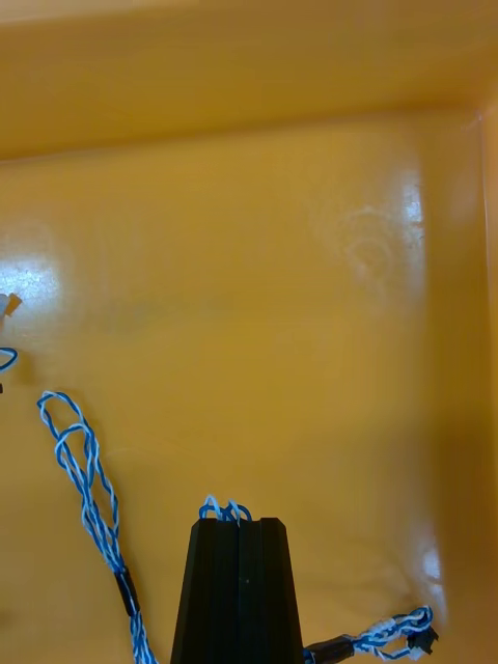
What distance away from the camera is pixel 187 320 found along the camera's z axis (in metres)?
0.160

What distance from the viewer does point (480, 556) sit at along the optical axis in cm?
17.2

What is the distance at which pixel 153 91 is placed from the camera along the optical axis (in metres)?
0.122

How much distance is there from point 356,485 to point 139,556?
0.095 meters

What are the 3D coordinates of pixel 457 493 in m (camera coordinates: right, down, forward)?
(0.090, 0.067, 0.169)

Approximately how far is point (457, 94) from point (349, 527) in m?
0.171

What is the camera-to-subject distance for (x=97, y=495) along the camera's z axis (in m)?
0.166

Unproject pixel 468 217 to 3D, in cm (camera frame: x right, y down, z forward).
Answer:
(8.7, -4.4, 15.6)

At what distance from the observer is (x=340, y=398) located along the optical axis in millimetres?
164

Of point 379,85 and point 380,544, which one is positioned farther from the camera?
point 380,544

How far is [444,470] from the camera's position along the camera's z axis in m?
0.167

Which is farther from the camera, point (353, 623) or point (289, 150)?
point (353, 623)

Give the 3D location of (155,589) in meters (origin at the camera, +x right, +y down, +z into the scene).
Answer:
(-0.036, 0.110, 0.172)

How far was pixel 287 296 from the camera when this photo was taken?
0.523 ft

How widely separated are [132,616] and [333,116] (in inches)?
8.49

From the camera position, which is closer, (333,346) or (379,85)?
(379,85)

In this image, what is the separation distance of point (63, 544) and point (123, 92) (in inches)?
6.77

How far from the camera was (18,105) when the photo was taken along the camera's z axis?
0.398 feet

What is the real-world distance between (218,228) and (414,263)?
3.02 inches

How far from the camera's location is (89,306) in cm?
15.9

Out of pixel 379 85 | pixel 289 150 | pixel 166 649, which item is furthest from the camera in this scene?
pixel 166 649

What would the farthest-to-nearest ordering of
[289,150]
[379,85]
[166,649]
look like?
[166,649]
[289,150]
[379,85]

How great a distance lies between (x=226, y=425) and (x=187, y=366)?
0.029 m
